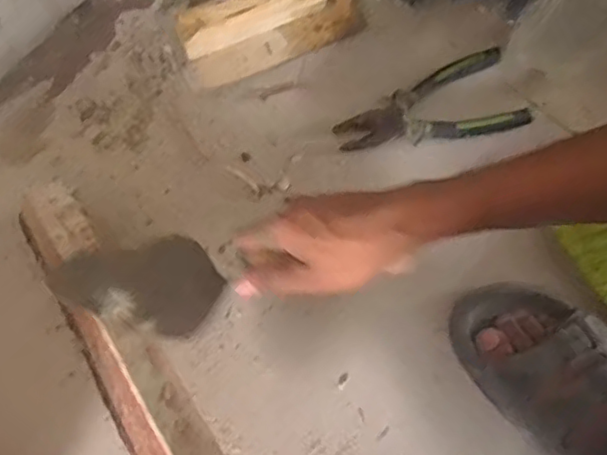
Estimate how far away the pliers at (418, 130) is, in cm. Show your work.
Opposite edges: (332, 131), (532, 111)
Real size across the line of sight: about 19.4 cm
Apparent size = sqrt((532 - 332)^2 + (131 - 111)^2) = 201 px
Focal length: about 630 px
Depth = focal length * real size / apparent size = 630 * 19.4 / 201 = 60.8 cm
